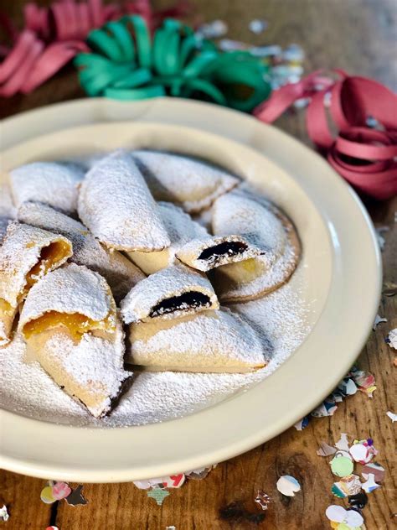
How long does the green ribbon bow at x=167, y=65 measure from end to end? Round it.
13 cm
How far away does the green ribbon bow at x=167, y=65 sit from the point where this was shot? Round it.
71 cm
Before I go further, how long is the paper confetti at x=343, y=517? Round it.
2 cm
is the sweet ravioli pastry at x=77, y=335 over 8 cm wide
no
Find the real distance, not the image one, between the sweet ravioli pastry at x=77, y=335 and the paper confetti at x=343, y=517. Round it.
15 cm
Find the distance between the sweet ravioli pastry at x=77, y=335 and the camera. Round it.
49 cm
